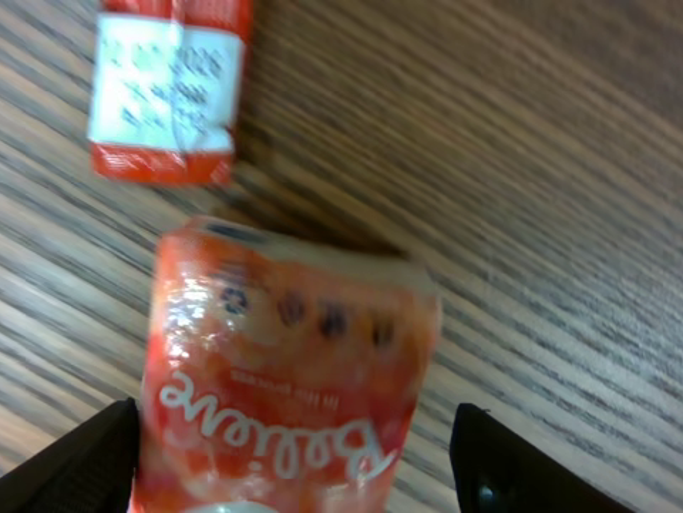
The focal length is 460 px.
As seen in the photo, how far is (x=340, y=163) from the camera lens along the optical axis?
0.102 m

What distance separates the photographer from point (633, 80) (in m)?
0.100

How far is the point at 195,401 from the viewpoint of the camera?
0.254 ft

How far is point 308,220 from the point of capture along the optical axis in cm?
10.4

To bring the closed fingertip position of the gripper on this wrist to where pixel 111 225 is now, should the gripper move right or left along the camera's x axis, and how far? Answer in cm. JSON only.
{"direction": "left", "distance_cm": 4.4}

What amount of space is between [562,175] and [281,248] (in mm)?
63

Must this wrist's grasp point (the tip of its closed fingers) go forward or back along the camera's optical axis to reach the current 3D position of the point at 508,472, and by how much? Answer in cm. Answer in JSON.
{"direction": "back", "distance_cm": 2.1}

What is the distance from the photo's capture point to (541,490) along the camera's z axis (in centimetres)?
6.5

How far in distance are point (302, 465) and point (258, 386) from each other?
0.62 inches

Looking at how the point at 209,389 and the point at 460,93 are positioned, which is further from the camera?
the point at 460,93

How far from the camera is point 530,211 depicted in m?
0.105

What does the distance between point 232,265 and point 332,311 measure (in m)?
0.019

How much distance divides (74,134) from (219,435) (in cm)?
7.3

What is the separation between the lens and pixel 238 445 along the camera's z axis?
0.078 m

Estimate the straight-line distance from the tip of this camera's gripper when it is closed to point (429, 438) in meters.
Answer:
0.040

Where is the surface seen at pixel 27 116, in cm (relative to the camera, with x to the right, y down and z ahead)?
(-7.1, -3.2, 9.7)

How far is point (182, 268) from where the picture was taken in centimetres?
7.8

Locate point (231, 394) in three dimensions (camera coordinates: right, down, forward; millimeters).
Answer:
(-19, 23, 77)

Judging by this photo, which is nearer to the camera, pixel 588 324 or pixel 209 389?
pixel 209 389

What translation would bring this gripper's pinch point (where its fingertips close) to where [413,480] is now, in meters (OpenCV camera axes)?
(0.028, 0.023, 0.025)

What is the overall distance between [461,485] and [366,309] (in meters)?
0.041

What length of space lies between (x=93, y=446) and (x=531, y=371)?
9.5 cm

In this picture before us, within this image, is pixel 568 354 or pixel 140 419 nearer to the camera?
pixel 140 419

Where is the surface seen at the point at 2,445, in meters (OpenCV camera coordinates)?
(-0.092, 0.051, 0.115)

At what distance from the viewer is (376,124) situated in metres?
0.100
